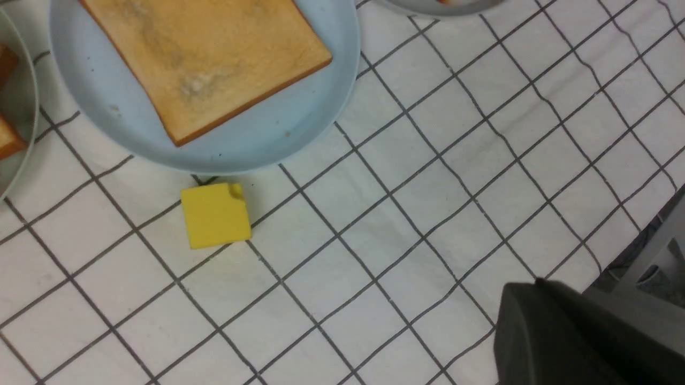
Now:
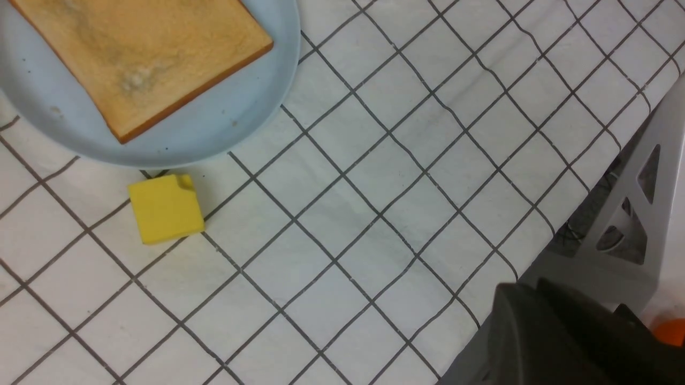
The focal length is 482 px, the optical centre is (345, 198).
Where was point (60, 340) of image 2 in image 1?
[100, 335]
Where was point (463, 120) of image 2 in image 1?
[516, 148]
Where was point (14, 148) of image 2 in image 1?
[71, 144]
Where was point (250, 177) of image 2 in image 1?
[297, 190]
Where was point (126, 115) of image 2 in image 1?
[184, 119]
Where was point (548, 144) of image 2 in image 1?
[602, 180]
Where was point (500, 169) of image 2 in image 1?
[550, 201]
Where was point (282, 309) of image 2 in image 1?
[319, 324]
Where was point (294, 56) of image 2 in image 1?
[352, 73]
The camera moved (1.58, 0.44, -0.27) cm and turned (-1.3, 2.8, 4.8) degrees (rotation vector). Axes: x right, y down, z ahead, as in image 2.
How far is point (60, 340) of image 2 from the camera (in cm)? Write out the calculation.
In image 1: (100, 335)
Lens distortion: small
Corrected for the turn = (100, 335) rotated by (1.3, -2.8, -4.8) degrees = (84, 348)
Shift in x = 84 − 60 = 24 px
Pixels from centre = 84 − 345 = -261 px
Depth = (focal length × move right − pixels from centre × move ahead) ÷ shift = (482 × 1.58 − (-261) × (-0.27)) ÷ 24 = (761.56 − 70.47) ÷ 24 = 691.09 ÷ 24 = 28.8 cm
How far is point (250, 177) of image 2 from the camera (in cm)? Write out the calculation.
In image 1: (297, 190)
Lens distortion: small
Corrected for the turn = (297, 190) rotated by (1.3, -2.8, -4.8) degrees = (272, 184)
Shift in x = 272 − 250 = 22 px
Pixels from centre = 272 − 345 = -73 px
Depth = (focal length × move right − pixels from centre × move ahead) ÷ shift = (482 × 1.58 − (-73) × (-0.27)) ÷ 22 = (761.56 − 19.71) ÷ 22 = 741.85 ÷ 22 = 33.7 cm
